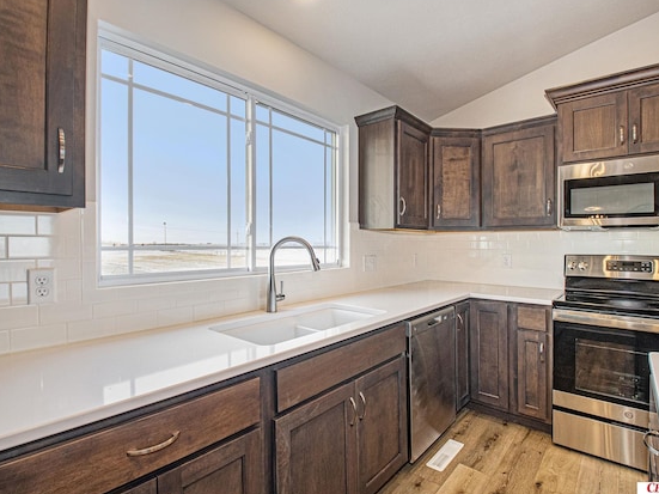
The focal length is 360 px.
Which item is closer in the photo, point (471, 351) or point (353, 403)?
point (353, 403)

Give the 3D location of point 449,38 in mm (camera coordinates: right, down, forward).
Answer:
(802, -1389, 2357)

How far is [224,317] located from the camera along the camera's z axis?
1850mm

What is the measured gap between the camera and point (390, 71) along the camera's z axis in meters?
2.64

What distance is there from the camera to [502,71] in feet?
9.35

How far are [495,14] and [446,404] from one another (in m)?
2.51

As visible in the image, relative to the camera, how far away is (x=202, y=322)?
174 cm

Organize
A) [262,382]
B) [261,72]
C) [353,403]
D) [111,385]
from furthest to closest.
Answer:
[261,72] → [353,403] → [262,382] → [111,385]

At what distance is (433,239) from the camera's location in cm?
351

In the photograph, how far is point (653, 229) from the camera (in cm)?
239

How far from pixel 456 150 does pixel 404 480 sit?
244cm

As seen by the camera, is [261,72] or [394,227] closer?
[261,72]

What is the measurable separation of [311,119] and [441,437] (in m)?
2.34

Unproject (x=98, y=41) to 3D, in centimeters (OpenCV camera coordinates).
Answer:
(-96, -86, 152)

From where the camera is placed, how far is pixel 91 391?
0.93m

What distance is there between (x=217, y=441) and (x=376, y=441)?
36.6 inches

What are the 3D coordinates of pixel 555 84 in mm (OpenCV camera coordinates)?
(1850, -1328, 2852)

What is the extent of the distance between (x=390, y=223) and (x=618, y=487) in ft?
6.53

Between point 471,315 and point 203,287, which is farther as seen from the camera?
point 471,315

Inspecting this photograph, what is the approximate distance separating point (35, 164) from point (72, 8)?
49 cm

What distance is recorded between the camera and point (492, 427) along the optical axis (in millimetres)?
2477

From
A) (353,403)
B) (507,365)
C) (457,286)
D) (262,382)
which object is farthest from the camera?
(457,286)

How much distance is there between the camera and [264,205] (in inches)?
86.4
